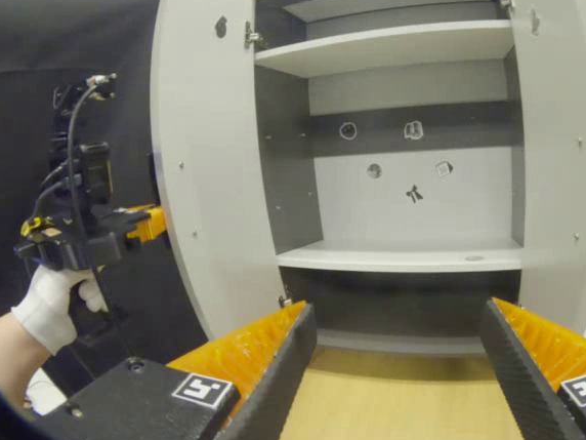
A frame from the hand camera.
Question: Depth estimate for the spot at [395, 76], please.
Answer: 71 centimeters

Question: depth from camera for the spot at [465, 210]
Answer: 74 centimeters

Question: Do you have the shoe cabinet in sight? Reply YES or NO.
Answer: YES

